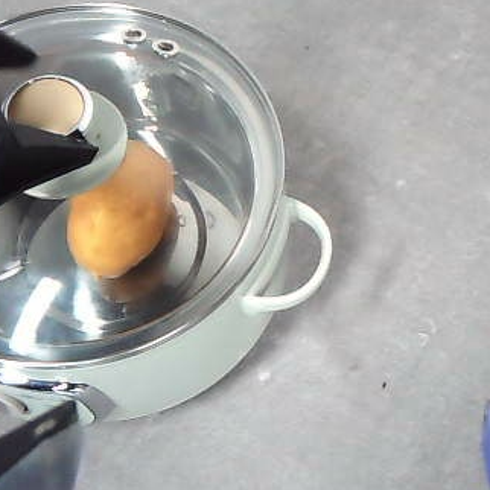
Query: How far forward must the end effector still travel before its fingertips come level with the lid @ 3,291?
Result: 312 millimetres
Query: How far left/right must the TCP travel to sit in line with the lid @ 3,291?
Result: 187 millimetres to the left
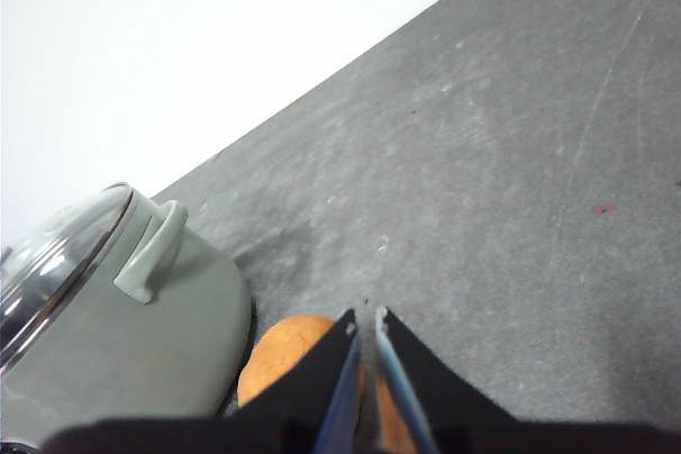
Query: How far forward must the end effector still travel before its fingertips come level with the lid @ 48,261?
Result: 271 millimetres
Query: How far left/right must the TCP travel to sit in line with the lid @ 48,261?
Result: 267 millimetres to the left
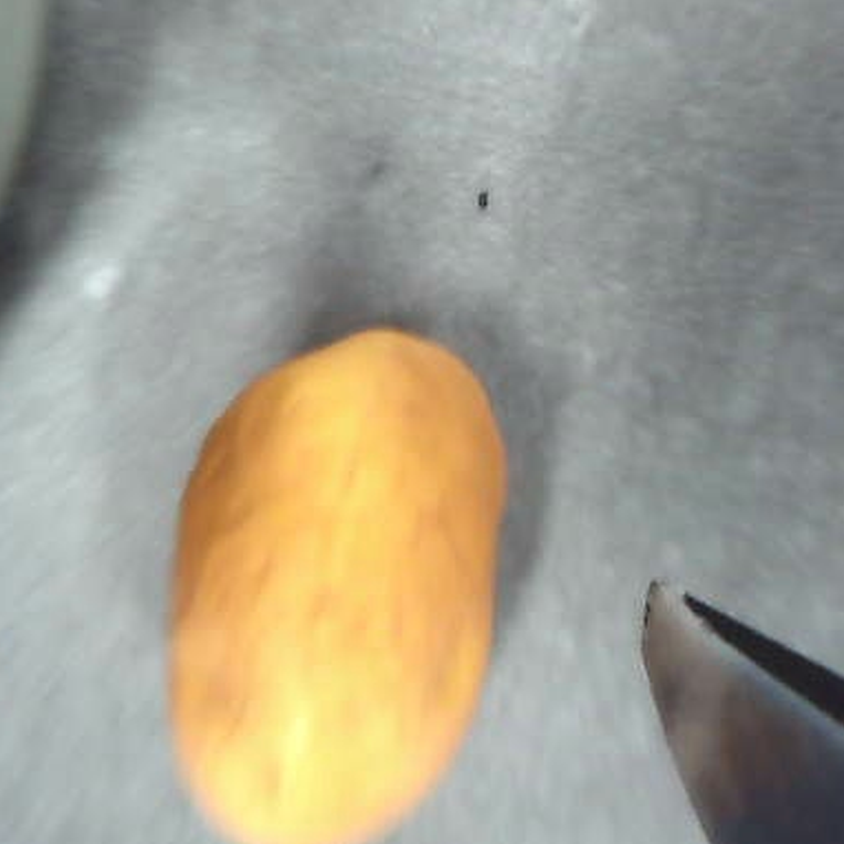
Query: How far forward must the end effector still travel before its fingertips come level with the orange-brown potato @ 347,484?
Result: 25 millimetres
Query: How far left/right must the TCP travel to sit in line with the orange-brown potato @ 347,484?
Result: 6 millimetres to the right
